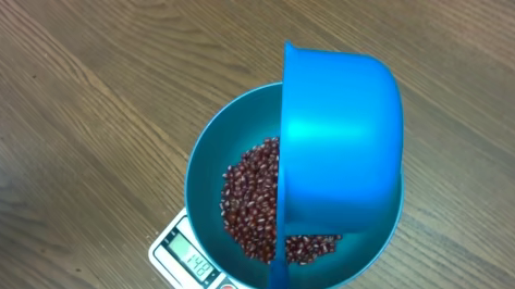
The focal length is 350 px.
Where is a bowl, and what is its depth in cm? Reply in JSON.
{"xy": [245, 123], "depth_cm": 31.3}
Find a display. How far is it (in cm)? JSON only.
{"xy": [180, 246], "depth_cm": 35.5}
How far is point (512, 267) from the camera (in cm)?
33.4
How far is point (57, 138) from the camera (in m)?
0.412
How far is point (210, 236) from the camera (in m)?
0.287
